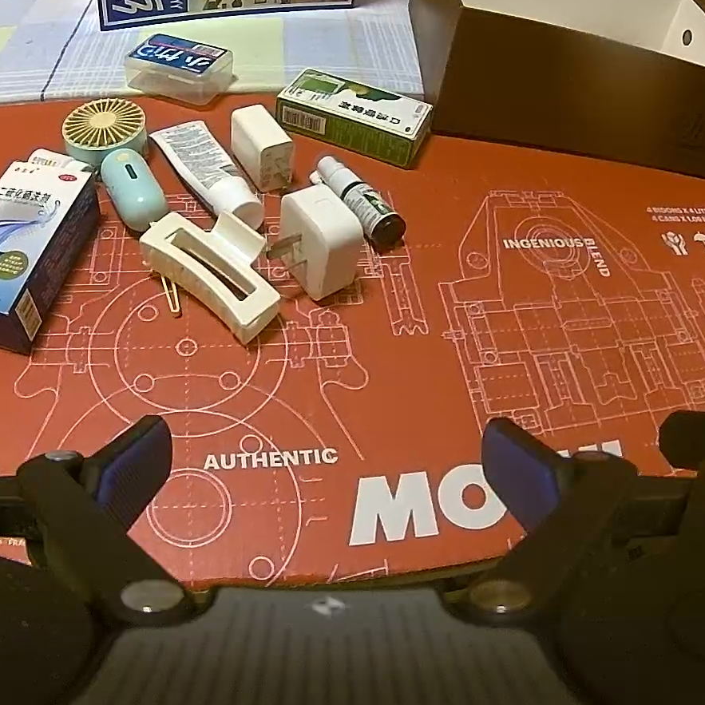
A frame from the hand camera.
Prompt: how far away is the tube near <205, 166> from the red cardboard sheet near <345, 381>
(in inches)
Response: around 7.3in

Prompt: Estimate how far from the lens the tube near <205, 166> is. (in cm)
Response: around 41.0cm

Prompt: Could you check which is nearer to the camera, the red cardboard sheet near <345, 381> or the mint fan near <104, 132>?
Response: the red cardboard sheet

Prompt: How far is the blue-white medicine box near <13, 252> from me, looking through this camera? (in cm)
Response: around 30.9cm

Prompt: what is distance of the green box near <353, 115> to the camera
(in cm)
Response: around 44.4cm

